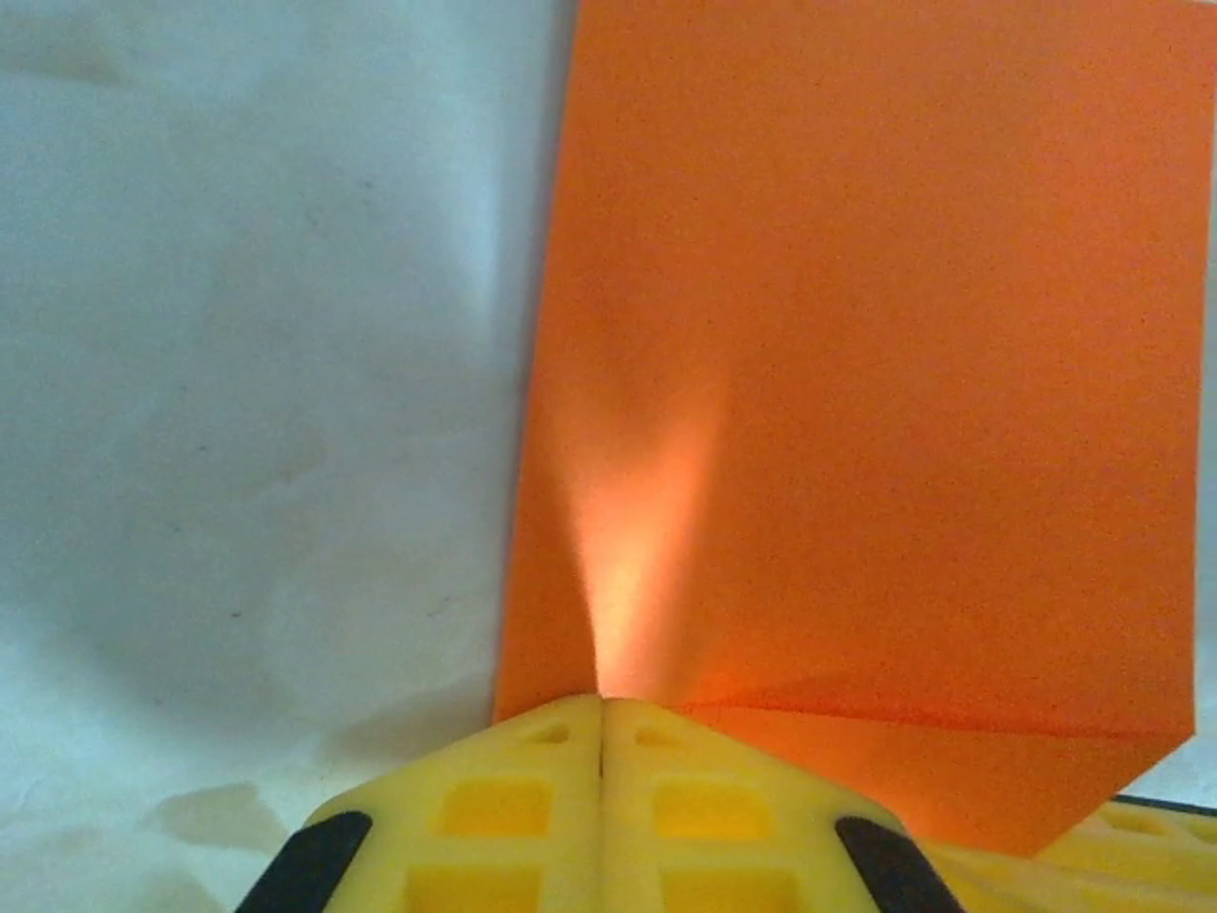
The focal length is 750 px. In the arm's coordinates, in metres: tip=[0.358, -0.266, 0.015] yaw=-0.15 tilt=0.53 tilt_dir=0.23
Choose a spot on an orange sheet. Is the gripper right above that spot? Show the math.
Orange sheet: pixel (856, 508)
Spot straight below the gripper: (600, 733)
Error right in the picture ≈ 0.039 m
Error up in the picture ≈ 0.024 m
Picture right, in the arm's axes = (cos(yaw), sin(yaw)) = (cos(-0.15), sin(-0.15)) = (0.989, -0.149)
Picture up, in the arm's axes = (-sin(yaw), cos(yaw)) = (0.149, 0.989)
Move = error right × picture right + error up × picture up = 0.039 × (0.989, -0.149) + 0.024 × (0.149, 0.989) = (0.042, 0.018) m
Goal = tip + move = (0.358, -0.266) + (0.042, 0.018) = (0.400, -0.248) m
Distance to move = √(0.042² + 0.018²) = 0.046 m
Lined up (within 0.02 m)? 0.046 ≥ 0.02, so no
